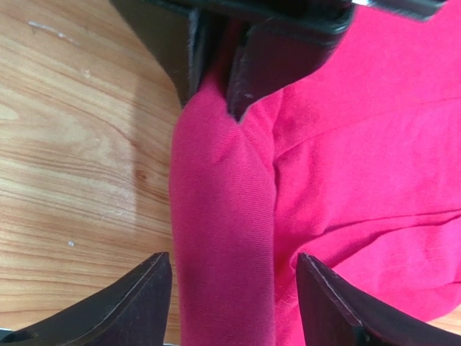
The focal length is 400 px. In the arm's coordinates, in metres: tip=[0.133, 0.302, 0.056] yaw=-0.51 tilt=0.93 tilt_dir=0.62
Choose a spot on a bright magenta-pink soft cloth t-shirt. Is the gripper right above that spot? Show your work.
Bright magenta-pink soft cloth t-shirt: at (352, 176)
Going straight down, the gripper lands at: (229, 263)
Error right in the image ~ 0.101 m
Error up in the image ~ 0.036 m
Image right, in the arm's axes = (cos(yaw), sin(yaw)) = (cos(-0.51), sin(-0.51)) = (0.873, -0.488)
Image up, in the arm's axes = (-sin(yaw), cos(yaw)) = (0.488, 0.873)
Move = error right * image right + error up * image up = 0.101 * (0.873, -0.488) + 0.036 * (0.488, 0.873) = (0.106, -0.018) m
Goal = tip + move = (0.133, 0.302) + (0.106, -0.018) = (0.239, 0.284) m
Distance to move = sqrt(0.106**2 + (-0.018)**2) = 0.108 m
Lined up (within 0.02 m)? 0.108 >= 0.02, so no
